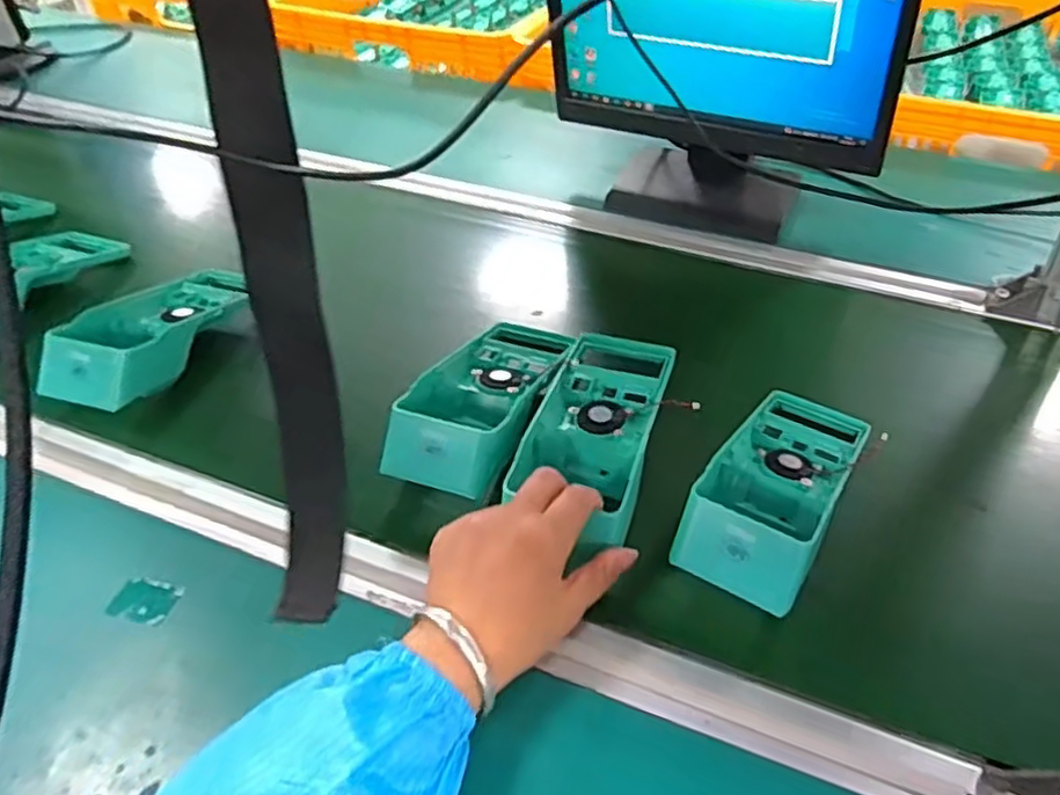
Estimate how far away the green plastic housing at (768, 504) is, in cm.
49.5
